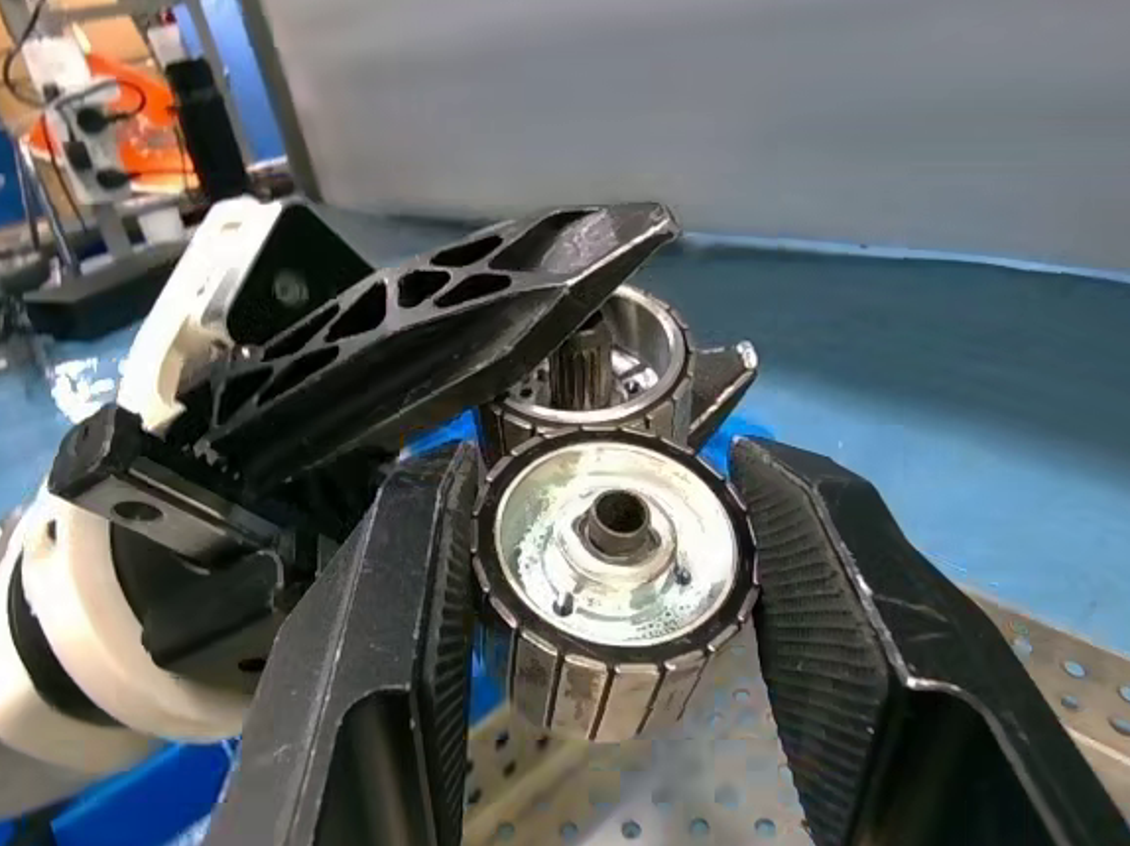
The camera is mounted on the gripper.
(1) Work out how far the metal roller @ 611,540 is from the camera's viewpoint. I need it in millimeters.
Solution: 84 millimeters
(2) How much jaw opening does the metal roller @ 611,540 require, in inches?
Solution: 1.2 inches
